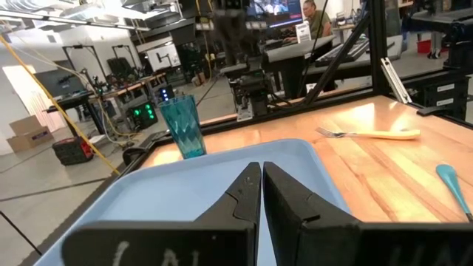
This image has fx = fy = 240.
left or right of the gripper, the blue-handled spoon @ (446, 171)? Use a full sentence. With the gripper as reference, the blue-handled spoon @ (446, 171) sits to the right.
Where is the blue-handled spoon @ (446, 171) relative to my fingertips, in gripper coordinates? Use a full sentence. Measured from the fingertips in gripper coordinates, the blue-handled spoon @ (446, 171) lies 29.1 cm right, 11.1 cm down and 21.0 cm forward.
